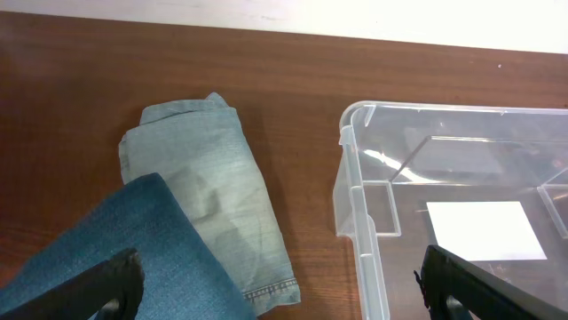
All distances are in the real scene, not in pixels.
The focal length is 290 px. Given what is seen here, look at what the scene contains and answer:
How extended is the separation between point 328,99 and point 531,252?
1.053 ft

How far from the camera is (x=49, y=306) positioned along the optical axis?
0.060 meters

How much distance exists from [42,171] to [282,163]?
305mm

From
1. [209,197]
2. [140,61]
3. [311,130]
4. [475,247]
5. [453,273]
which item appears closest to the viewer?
[453,273]

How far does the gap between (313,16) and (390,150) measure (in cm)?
31.4

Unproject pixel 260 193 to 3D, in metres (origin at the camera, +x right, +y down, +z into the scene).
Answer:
(-0.027, 0.036, 0.326)

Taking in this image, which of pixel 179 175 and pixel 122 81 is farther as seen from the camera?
pixel 122 81

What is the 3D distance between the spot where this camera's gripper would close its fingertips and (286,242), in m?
0.243

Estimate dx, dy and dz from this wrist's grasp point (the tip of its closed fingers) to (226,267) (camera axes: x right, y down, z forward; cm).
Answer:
(-5.4, 6.7, 17.8)

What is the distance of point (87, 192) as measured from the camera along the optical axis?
34.9 centimetres

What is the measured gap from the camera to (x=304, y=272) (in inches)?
12.38

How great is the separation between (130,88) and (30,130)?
5.55 inches

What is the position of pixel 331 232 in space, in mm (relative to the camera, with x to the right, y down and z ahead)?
(55, 84, 339)

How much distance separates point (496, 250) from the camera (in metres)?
0.333

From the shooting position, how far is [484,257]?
328 mm

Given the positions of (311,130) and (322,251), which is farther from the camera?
(311,130)

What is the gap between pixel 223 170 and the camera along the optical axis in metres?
0.321

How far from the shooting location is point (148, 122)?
1.074 feet

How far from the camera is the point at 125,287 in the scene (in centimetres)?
8.5

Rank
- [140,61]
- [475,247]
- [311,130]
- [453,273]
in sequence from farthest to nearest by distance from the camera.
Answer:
1. [140,61]
2. [311,130]
3. [475,247]
4. [453,273]

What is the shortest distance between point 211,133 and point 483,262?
1.129 feet

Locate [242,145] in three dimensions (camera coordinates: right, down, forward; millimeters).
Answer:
(-50, -19, 346)

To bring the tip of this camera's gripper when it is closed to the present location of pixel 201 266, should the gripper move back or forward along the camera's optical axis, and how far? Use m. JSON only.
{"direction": "forward", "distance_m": 0.138}

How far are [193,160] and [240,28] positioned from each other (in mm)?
325

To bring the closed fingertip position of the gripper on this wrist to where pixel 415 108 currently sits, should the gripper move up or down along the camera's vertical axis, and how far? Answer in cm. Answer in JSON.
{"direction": "up", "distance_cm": 8.2}

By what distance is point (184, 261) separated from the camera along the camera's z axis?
0.229 meters

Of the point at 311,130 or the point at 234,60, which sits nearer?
the point at 311,130
